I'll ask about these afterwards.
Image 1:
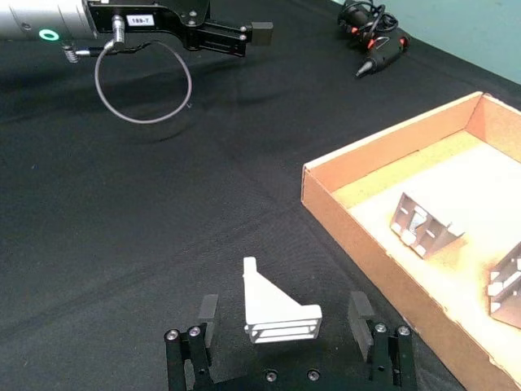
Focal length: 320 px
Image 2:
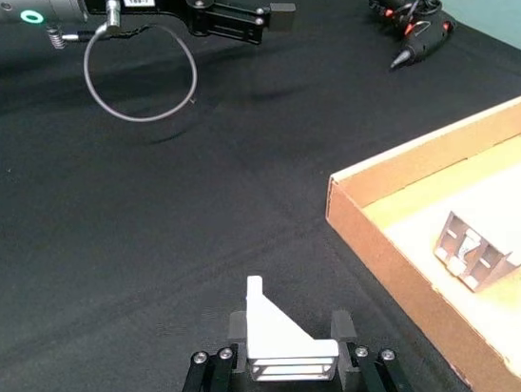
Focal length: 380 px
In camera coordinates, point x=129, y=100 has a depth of 0.366 m.
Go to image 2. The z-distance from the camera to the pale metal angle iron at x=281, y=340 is 0.146 m.
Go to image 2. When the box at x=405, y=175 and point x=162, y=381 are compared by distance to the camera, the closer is point x=162, y=381.
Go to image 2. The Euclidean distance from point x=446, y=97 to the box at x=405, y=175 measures 0.147 m.
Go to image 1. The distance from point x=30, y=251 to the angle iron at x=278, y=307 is 0.194 m.
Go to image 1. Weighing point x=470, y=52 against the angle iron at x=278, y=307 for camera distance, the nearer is the angle iron at x=278, y=307.
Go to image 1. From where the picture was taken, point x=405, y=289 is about 0.184 m away.
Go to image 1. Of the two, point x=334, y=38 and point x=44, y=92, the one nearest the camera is point x=44, y=92.
